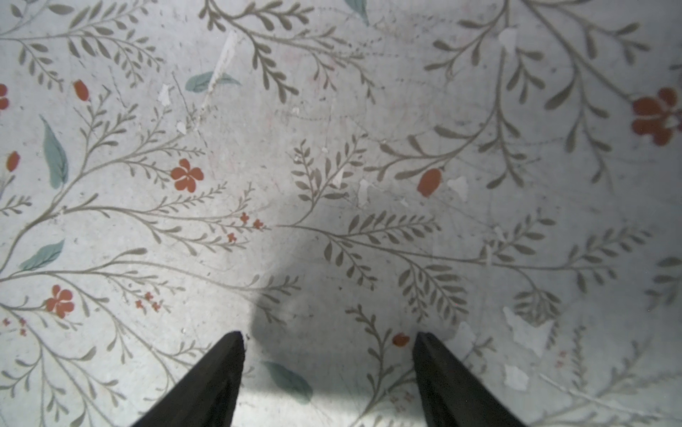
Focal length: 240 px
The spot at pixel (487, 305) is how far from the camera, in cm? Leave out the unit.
9.4
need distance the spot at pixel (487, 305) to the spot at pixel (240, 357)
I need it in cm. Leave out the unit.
9.9
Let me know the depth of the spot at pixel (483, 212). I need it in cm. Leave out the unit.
9.2
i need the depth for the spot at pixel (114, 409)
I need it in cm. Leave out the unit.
11.6
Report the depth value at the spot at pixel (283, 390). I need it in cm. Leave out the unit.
10.5
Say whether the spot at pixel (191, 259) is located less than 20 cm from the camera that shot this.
yes
